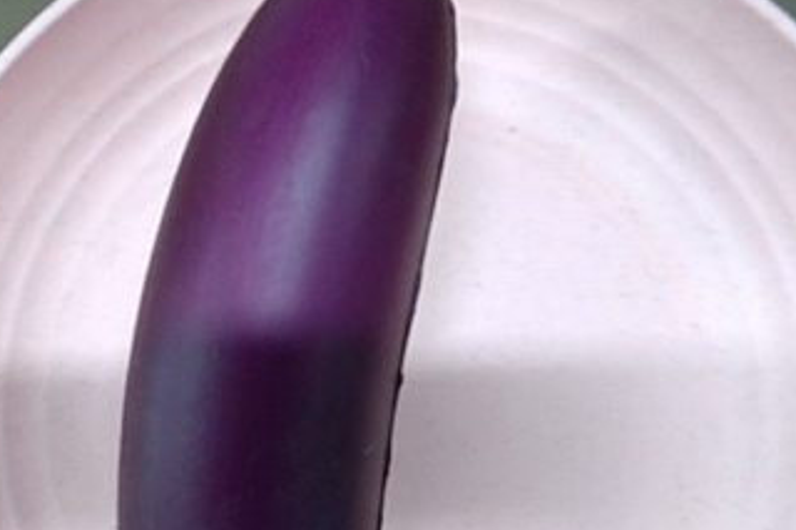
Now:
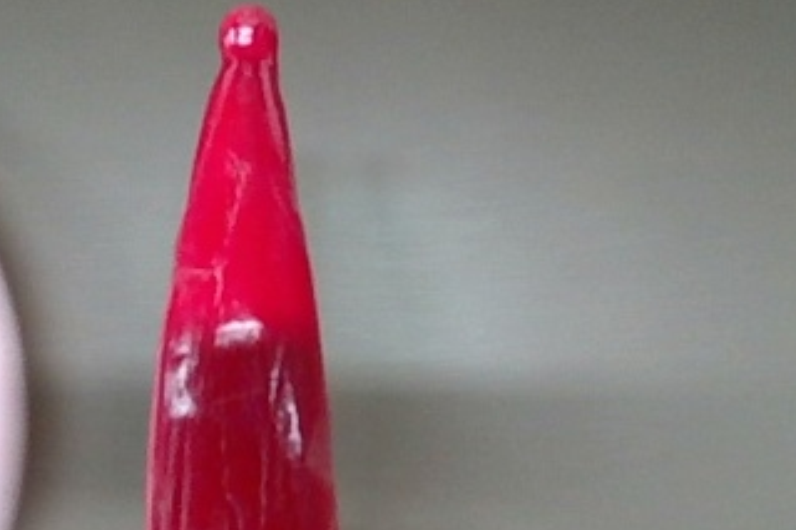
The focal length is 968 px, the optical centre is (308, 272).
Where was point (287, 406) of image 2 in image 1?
moved
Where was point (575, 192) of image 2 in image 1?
out of view
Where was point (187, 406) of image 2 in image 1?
moved
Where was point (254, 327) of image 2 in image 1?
out of view
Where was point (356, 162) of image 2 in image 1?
out of view
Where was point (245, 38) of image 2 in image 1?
out of view
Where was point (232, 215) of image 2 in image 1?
out of view
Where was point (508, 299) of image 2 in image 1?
out of view
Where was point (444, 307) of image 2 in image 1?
out of view
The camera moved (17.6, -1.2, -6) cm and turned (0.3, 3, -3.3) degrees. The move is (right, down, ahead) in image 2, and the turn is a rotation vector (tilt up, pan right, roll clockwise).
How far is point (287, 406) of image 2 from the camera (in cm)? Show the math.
Match in image 1: it moved, so can't triangulate
Depth by eye ~ 13.1 cm
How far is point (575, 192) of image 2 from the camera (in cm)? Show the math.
Match in image 1: out of view, so can't triangulate
Depth by eye ~ 25.7 cm
